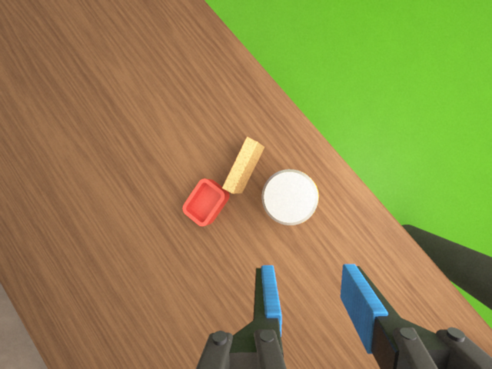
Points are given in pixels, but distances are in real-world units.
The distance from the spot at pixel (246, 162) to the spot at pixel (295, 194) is 107 mm.
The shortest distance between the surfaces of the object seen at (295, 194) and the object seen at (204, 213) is 80 mm.
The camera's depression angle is 75°.
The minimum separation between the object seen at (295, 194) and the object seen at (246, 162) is 48 mm.
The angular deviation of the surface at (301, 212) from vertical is 90°.
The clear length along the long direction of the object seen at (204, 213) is 61 mm.
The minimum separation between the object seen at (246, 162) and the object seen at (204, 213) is 11 mm.
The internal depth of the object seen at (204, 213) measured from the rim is 21 mm.
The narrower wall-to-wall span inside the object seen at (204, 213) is 42 mm.
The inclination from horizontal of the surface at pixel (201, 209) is 0°.
